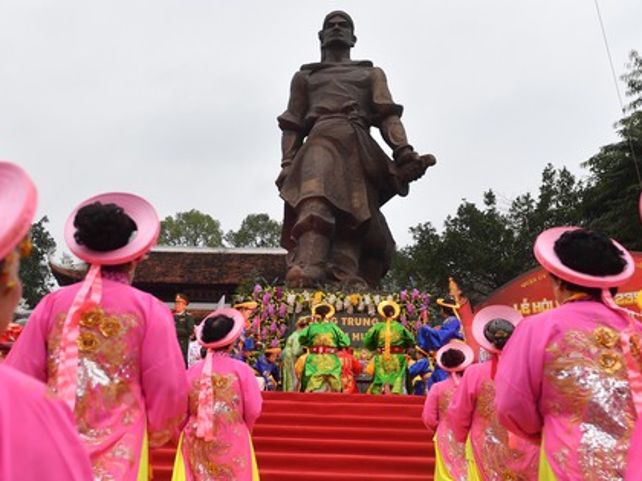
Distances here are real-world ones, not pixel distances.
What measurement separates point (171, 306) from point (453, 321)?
14739 millimetres

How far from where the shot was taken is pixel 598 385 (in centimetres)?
278

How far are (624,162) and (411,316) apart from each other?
10186 mm

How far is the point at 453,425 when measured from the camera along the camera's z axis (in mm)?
4582

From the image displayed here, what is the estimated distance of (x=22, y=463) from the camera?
4.12 ft

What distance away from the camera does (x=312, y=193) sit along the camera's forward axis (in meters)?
12.2

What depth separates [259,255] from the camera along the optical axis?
24.1 metres

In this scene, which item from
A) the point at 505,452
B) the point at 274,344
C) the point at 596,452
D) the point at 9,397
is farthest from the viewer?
the point at 274,344

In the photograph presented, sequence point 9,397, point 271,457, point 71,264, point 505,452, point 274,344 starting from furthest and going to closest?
point 71,264 > point 274,344 > point 271,457 > point 505,452 > point 9,397

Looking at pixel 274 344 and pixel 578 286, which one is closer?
pixel 578 286

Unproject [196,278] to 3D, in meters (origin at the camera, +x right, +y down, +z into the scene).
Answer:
(-3.67, 1.12, 23.18)

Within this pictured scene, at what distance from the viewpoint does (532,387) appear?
2.80 meters

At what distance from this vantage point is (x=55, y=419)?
133 cm

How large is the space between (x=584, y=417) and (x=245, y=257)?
847 inches

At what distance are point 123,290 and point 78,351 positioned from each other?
0.27 m

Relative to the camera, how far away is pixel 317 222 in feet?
40.0

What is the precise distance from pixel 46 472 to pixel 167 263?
900 inches

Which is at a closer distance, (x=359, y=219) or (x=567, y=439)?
(x=567, y=439)

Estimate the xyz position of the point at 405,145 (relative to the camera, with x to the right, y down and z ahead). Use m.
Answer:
(1.36, -1.52, 12.75)

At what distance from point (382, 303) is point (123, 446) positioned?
7.93m

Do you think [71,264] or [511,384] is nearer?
[511,384]

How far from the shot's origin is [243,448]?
4.37 meters

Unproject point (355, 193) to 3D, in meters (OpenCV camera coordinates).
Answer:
(0.55, -0.76, 12.72)
